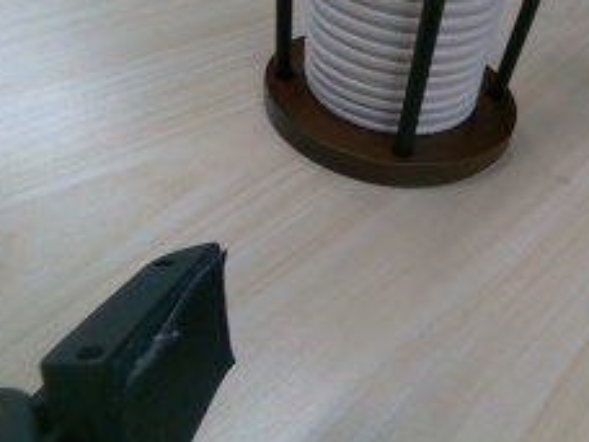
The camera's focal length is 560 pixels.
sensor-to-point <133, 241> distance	7.2in
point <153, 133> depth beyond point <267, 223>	1.2in
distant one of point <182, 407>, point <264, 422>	point <264, 422>
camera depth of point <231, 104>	9.4in
